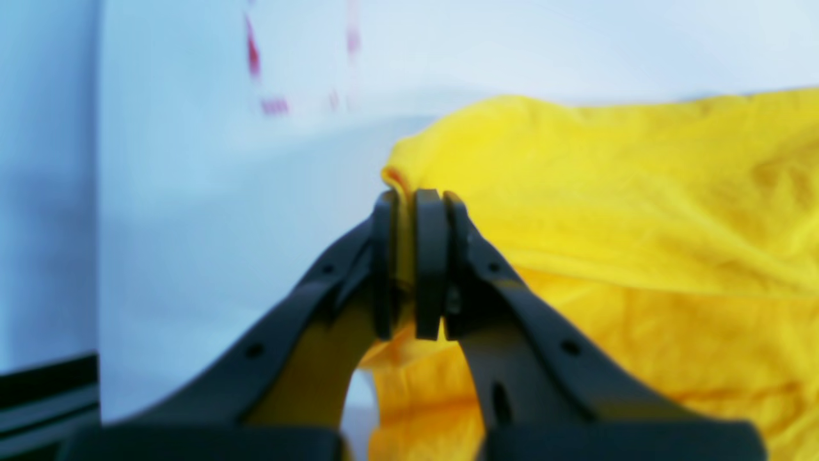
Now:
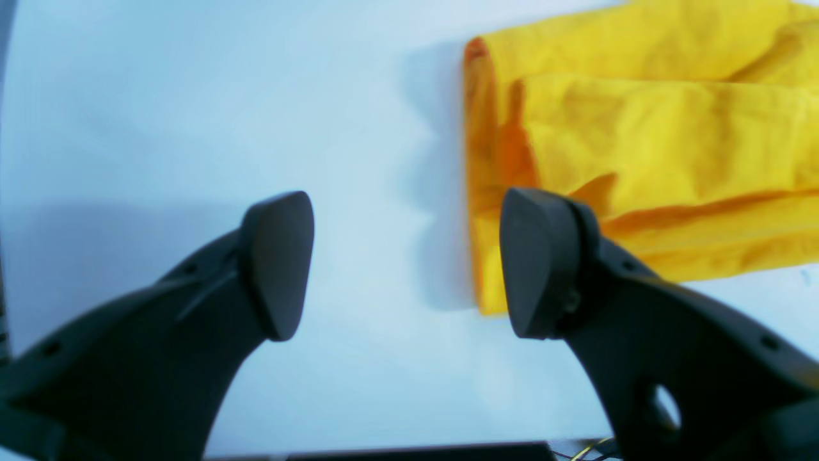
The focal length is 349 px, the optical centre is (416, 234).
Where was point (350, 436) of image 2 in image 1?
out of view
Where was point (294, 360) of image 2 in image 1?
out of view
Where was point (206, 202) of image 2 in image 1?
hidden
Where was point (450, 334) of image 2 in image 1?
out of view
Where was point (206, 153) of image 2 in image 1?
hidden
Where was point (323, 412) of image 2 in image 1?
out of view
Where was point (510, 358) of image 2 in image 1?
out of view
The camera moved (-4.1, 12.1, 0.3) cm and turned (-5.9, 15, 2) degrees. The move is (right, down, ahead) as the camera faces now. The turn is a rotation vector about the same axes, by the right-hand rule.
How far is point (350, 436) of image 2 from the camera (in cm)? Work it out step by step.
Match in image 1: out of view, so can't triangulate
Depth by eye ≈ 22.7 cm
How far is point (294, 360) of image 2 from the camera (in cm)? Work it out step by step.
Match in image 1: out of view, so can't triangulate
Depth by eye ≈ 22.3 cm
